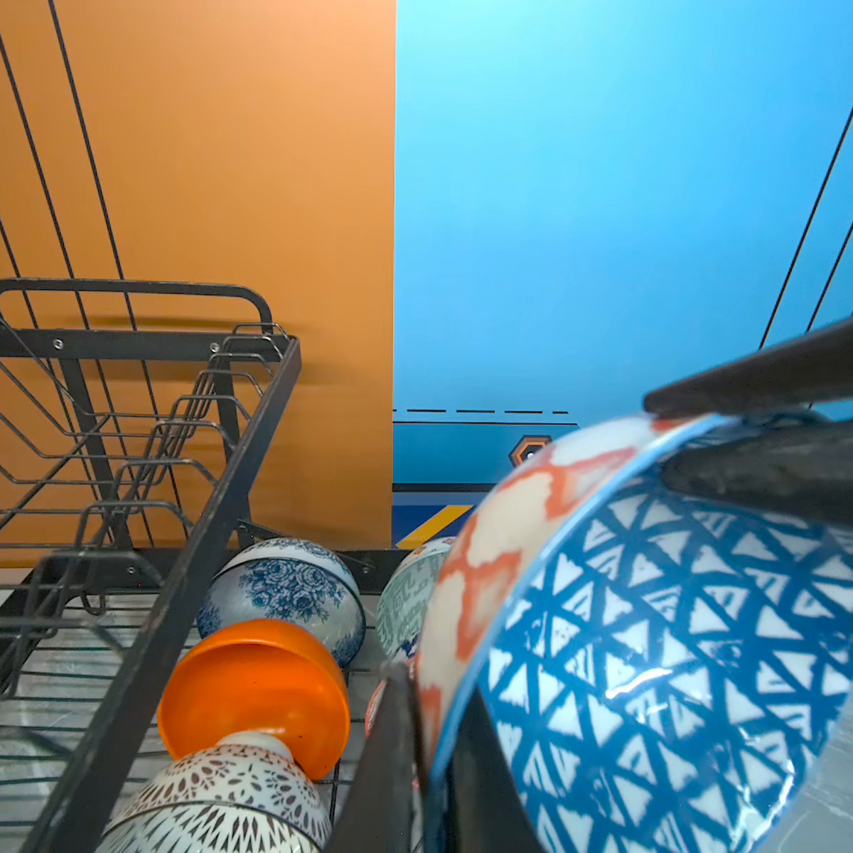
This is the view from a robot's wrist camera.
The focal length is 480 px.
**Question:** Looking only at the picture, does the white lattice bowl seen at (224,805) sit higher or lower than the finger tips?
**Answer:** lower

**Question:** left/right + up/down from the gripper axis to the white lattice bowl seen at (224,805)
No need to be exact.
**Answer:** left: 9cm / down: 14cm

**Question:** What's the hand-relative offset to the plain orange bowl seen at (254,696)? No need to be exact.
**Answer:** left: 10cm / down: 18cm / forward: 13cm

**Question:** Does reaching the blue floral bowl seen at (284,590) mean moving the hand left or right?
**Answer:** left

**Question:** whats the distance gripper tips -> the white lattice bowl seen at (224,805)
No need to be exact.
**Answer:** 18cm

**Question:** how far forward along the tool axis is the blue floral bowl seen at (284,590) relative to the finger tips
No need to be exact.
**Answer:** 19cm

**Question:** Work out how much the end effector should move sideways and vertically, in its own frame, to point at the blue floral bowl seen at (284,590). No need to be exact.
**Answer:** left: 10cm / down: 16cm

